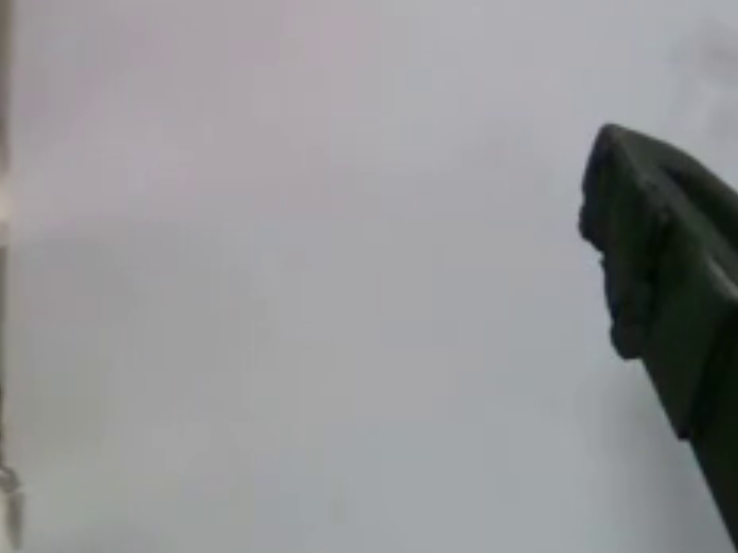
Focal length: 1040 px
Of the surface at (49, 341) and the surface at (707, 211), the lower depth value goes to the surface at (707, 211).
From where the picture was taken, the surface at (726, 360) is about 10.3 cm away.
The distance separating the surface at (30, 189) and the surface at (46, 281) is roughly 4.1 cm.
